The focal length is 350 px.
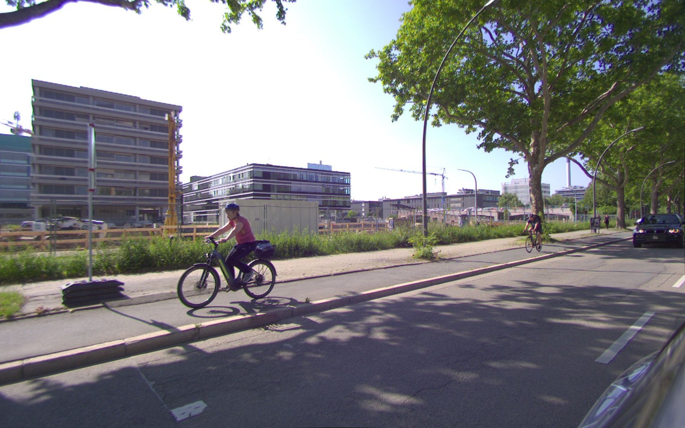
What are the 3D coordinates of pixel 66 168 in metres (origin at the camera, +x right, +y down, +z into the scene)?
(-55.05, -8.08, 71.78)

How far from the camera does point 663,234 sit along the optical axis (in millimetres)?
17595

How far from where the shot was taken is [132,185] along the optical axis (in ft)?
255

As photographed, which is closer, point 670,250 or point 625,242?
point 670,250

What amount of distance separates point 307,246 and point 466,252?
666 cm

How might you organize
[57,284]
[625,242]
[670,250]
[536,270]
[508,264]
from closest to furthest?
[57,284] < [536,270] < [508,264] < [670,250] < [625,242]

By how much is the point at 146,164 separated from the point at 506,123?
80088 millimetres

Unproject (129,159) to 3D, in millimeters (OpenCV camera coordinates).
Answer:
(-46381, -10845, 78924)

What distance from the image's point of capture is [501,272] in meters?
10.4

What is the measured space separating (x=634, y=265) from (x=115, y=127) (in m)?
88.3

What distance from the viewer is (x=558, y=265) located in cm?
1172

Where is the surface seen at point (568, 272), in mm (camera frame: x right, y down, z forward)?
(6472, 1689, 9964)

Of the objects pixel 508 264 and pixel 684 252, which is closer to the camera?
pixel 508 264

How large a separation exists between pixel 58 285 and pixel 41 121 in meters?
82.9

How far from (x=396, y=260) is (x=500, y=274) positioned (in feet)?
11.0

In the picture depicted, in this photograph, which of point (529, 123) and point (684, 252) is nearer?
point (684, 252)

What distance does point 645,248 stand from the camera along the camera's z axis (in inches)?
678

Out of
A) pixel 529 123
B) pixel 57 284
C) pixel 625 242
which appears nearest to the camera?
pixel 57 284

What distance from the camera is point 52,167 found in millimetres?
70410

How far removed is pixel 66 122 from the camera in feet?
232

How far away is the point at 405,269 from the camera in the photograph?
33.5 feet

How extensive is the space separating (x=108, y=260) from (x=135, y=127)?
8184 centimetres

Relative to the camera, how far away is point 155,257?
1058cm
